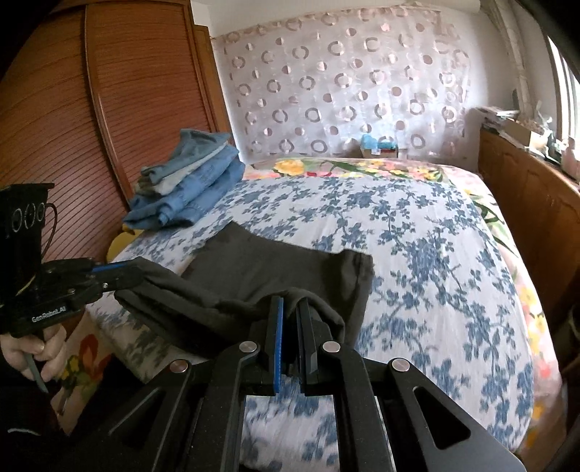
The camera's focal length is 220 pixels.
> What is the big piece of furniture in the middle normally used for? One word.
Sleeping
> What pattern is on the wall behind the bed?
Rows of ring shapes
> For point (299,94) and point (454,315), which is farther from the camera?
point (299,94)
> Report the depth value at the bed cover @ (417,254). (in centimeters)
28.5
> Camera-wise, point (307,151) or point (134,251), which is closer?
point (134,251)
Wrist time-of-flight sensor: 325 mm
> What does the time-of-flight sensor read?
325 mm
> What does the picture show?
A robot gripper reaches over a bed where a dark garment is spread out, with folded clothes stacked at the left and wooden furniture on both sides of the room.
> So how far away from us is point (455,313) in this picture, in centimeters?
20.2
